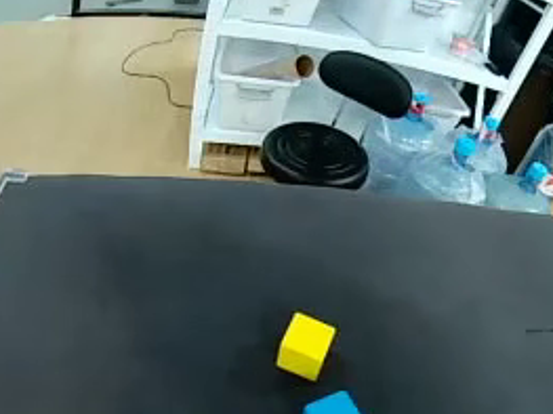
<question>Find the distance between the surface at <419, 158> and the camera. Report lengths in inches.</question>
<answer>50.6 in.</answer>
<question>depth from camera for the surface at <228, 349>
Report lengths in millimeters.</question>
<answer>301 mm.</answer>
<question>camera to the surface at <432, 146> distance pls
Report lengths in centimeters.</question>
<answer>130.3 cm.</answer>
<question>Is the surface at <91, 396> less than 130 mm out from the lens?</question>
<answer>No.</answer>
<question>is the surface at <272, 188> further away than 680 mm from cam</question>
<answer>No.</answer>
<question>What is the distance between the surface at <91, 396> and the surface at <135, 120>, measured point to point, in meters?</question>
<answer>1.757 m.</answer>
